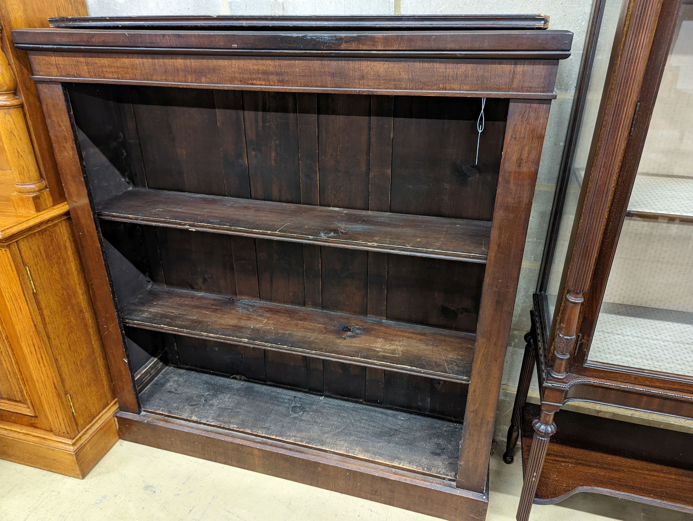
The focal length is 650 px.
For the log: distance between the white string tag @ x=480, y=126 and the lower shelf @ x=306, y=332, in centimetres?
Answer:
70.8 cm
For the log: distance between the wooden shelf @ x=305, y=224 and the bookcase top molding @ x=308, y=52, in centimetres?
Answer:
44.3 cm
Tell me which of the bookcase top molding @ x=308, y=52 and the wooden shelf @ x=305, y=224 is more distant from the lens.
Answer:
the wooden shelf
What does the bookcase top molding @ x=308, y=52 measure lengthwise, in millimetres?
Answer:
1140 mm
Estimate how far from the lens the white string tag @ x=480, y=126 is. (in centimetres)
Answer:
155.0 cm
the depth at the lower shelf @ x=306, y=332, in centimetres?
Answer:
177.9 cm
